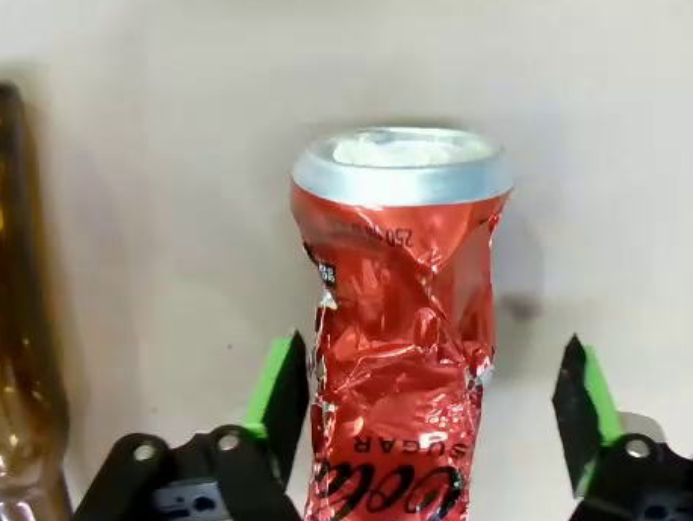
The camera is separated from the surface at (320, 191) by 4.3 in.
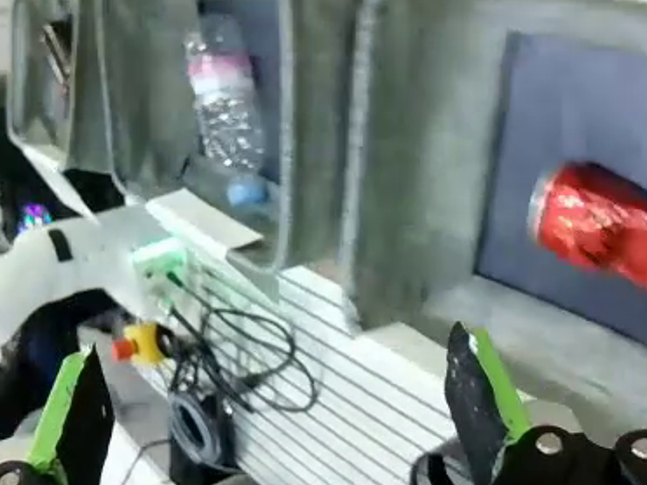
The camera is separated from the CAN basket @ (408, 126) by 15.3 in.
